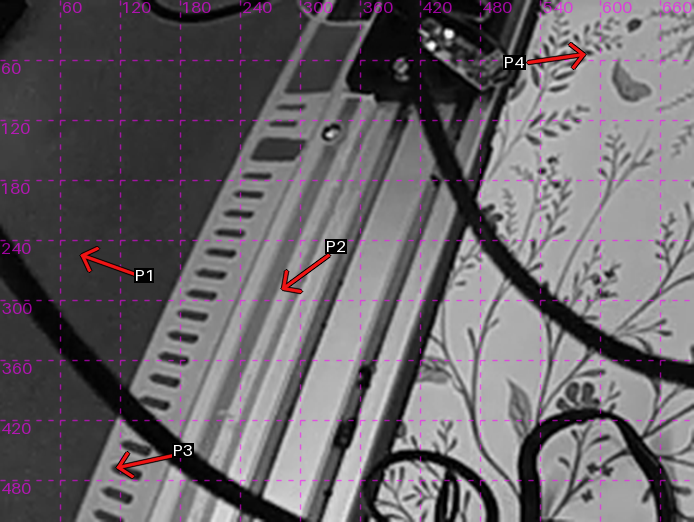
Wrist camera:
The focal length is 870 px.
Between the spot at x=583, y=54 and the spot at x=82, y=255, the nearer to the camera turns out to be the spot at x=583, y=54.
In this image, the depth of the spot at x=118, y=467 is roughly 37.2 cm.
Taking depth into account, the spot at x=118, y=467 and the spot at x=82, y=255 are 13.0 cm apart.
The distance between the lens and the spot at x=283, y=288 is 38.4 cm.
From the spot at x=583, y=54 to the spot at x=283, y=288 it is 17.6 cm.
